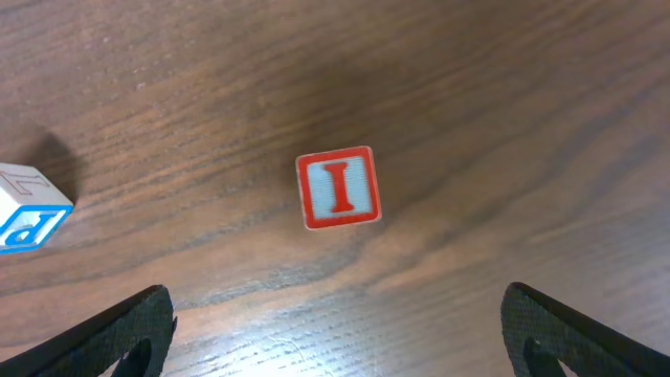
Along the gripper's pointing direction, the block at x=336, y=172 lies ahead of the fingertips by 4.9 cm.
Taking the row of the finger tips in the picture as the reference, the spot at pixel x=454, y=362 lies below it.
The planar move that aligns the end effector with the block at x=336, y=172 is 0.2 cm right and 2.2 cm up.
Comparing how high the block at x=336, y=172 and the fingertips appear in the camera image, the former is higher.
